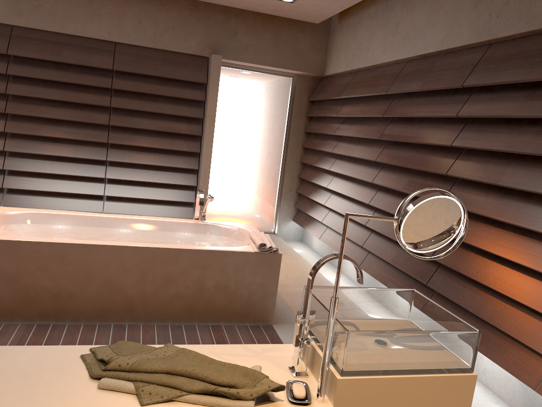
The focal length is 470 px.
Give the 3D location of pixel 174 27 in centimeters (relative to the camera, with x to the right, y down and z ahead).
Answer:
(-103, -187, 500)

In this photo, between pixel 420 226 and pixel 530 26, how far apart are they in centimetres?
205

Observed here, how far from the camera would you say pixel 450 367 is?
1291 millimetres

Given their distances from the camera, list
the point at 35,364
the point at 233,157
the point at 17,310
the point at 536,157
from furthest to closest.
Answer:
the point at 233,157
the point at 17,310
the point at 536,157
the point at 35,364

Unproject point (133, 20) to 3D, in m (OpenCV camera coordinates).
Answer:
(-1.44, -1.90, 4.89)

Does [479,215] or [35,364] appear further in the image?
[479,215]

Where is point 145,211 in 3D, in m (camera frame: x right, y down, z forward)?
(-1.39, 0.09, 5.21)

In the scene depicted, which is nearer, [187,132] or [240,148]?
[187,132]

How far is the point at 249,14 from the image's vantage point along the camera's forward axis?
5182 mm

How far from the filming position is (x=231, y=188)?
577 centimetres

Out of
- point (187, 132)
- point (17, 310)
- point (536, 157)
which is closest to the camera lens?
point (536, 157)

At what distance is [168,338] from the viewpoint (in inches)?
110

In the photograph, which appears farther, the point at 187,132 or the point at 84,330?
the point at 187,132

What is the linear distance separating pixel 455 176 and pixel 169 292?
6.41 feet

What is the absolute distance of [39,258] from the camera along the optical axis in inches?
107

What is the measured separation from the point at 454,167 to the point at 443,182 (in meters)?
0.19

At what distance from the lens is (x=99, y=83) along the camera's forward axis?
191 inches

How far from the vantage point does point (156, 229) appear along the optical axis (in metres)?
3.65

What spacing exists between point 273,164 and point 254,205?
1.87 ft

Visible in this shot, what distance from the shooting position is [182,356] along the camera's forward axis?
4.31 ft

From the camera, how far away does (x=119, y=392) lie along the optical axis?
1.15 meters

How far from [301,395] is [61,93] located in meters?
4.52

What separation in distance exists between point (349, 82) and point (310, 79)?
3.30 ft
